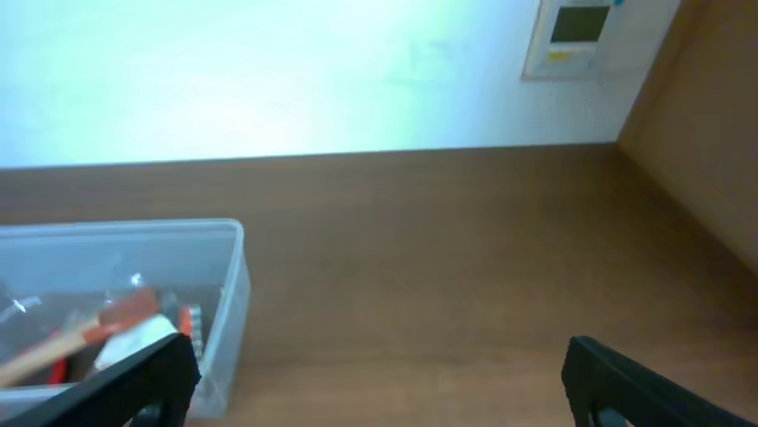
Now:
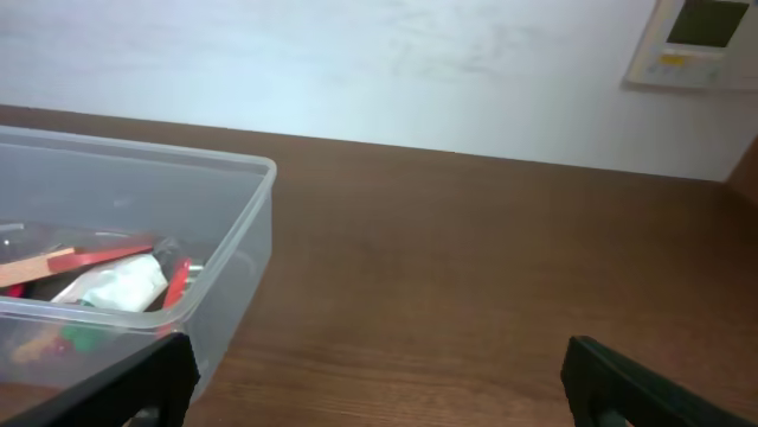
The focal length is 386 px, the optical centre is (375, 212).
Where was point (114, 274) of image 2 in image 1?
[138, 337]
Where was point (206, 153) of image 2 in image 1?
[184, 223]
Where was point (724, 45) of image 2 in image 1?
[596, 40]
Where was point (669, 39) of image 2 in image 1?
[552, 40]
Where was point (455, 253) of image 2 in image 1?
[396, 255]
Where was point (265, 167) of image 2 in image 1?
[233, 227]
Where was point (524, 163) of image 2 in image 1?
[450, 152]
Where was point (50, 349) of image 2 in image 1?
hidden
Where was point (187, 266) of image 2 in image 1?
[188, 311]
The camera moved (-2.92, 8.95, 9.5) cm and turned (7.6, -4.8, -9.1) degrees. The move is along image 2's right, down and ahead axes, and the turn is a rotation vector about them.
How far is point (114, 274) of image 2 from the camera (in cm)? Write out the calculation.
Same point in image 1: (138, 337)
Lens distortion: small
With the camera's turn undone = (138, 337) rotated by (-7.6, 4.8, 9.1) degrees = (151, 351)
Parallax in y = 351 − 274 = 77 px
Pixels from centre = 351 − 212 = 139 px
Depth = (focal length × move down − pixels from centre × move ahead) / parallax = (386 × 8.95 − 139 × 9.5) / 77 = (3454.7 − 1320.5) / 77 = 2134.2 / 77 = 27.7 cm
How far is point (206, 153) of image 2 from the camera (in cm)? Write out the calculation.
Same point in image 1: (184, 223)
Lens distortion: small
With the camera's turn undone = (184, 223) rotated by (-7.6, 4.8, 9.1) degrees = (218, 246)
Parallax in y = 246 − 153 = 93 px
Pixels from centre = 246 − 212 = 34 px
Depth = (focal length × move down − pixels from centre × move ahead) / parallax = (386 × 8.95 − 34 × 9.5) / 93 = (3454.7 − 323) / 93 = 3131.7 / 93 = 33.7 cm
